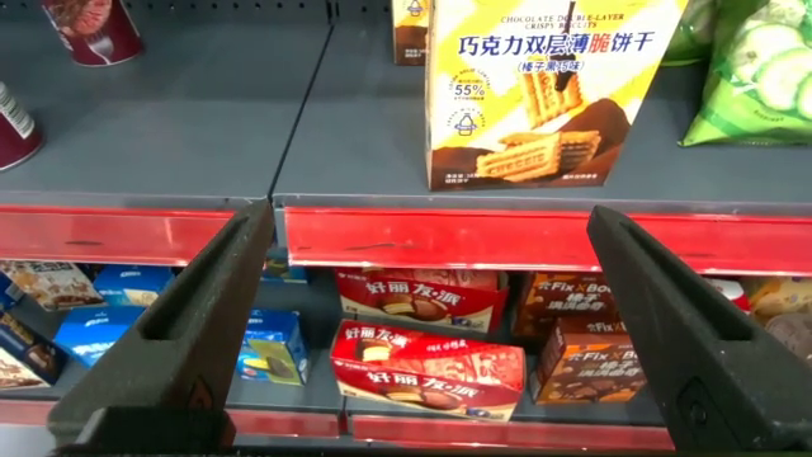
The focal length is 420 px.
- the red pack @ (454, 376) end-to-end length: 24.2 centimetres
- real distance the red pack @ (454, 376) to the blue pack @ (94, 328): 45.9 centimetres
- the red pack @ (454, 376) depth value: 51.4 centimetres
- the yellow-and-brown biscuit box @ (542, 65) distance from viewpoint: 21.6 centimetres
